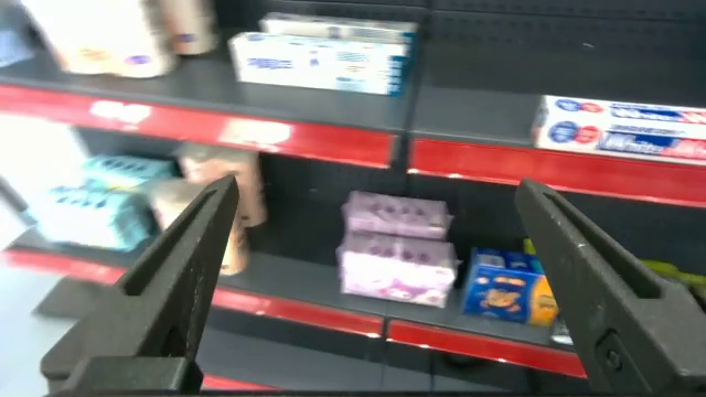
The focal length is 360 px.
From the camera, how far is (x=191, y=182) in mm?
706

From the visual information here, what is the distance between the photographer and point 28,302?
4.196 ft

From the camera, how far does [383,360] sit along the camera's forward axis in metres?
0.98

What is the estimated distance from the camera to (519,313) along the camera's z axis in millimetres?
656

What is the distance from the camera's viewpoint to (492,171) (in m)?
0.40

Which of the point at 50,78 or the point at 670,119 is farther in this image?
the point at 50,78

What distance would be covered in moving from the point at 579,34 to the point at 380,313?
0.57 metres

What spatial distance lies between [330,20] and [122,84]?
0.30 m

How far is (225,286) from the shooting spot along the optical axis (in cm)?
72.3

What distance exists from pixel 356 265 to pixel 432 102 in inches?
13.01

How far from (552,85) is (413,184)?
0.39 metres

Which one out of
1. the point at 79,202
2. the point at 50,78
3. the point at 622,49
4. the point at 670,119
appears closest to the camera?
the point at 670,119

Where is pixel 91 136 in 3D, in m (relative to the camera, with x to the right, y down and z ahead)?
(-0.686, -0.175, 0.947)

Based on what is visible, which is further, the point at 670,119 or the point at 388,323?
the point at 388,323

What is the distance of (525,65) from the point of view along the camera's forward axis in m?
0.55

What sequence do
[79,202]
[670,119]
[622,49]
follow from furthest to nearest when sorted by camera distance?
[79,202]
[622,49]
[670,119]

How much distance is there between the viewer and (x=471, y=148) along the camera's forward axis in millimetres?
398

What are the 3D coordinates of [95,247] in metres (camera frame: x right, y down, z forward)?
(-0.580, 0.100, 0.813)

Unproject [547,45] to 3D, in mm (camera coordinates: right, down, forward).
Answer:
(317, -256, 588)

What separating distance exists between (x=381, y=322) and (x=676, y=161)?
1.629 feet

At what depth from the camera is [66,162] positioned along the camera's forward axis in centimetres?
104.2

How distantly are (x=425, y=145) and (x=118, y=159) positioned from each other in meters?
0.81
